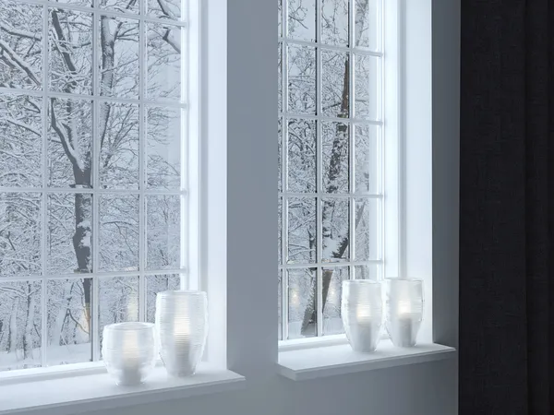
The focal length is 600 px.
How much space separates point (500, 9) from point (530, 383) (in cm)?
163

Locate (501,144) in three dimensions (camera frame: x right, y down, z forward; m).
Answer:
(0.97, -0.27, 2.61)

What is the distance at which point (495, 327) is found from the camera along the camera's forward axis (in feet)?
8.46

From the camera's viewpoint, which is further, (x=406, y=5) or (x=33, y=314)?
(x=406, y=5)

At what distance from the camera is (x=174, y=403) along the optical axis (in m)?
2.05

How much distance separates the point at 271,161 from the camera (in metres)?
2.30

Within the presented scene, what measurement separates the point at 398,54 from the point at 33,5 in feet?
5.23

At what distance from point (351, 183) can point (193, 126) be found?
0.82m

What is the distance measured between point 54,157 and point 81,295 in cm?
50

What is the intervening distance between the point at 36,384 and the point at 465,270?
1.74 meters

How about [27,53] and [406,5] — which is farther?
[406,5]

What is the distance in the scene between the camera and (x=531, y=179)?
2670mm

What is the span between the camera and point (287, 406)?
231cm

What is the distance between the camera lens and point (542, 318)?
8.71ft

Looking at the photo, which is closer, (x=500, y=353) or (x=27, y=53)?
(x=27, y=53)

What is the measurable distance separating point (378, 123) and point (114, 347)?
5.19 feet

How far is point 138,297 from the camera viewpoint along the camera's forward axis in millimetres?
2250

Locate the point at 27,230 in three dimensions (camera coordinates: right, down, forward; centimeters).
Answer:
(-86, 8, 207)

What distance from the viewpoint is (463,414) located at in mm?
2580

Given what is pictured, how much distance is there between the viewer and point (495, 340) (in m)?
2.58

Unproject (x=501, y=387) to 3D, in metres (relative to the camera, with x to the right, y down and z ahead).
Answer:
(0.95, 0.77, 2.56)
